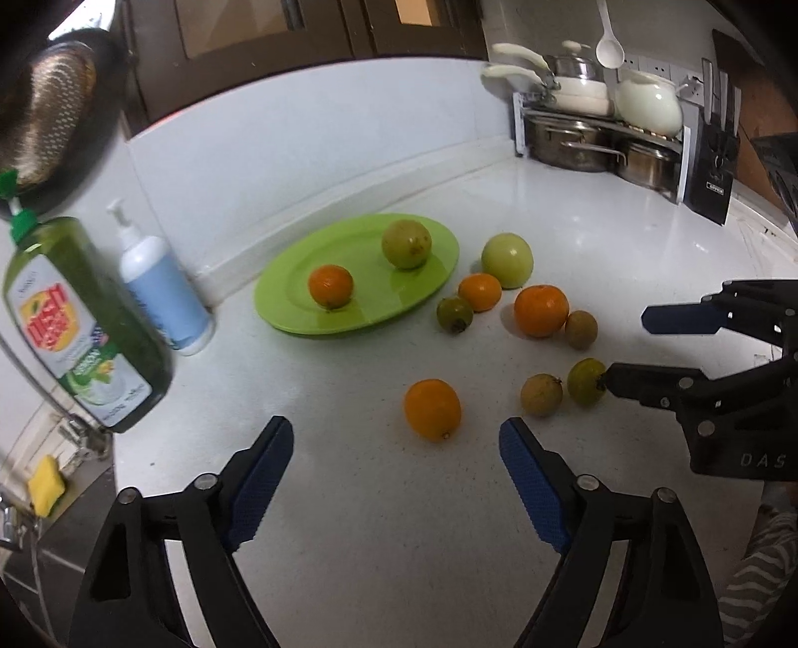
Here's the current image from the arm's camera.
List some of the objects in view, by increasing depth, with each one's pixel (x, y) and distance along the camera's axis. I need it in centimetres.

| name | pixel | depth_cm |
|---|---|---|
| small green fruit | [584, 387] | 15.8 |
| orange fruit | [432, 408] | 16.4 |
| orange fruit | [540, 311] | 19.9 |
| small green fruit | [454, 314] | 22.4 |
| orange fruit | [483, 291] | 23.5 |
| orange fruit | [331, 287] | 25.9 |
| green plate | [382, 292] | 28.6 |
| stainless steel pot | [570, 144] | 43.9 |

